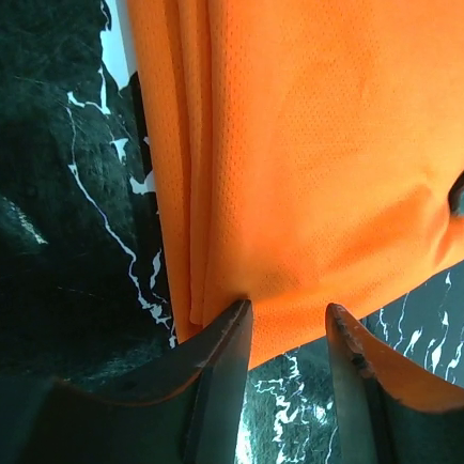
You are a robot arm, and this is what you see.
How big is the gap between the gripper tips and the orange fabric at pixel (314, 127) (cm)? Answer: About 6.7 cm straight-line.
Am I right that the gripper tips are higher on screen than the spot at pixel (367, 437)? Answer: Yes.
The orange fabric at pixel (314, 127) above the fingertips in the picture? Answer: Yes.
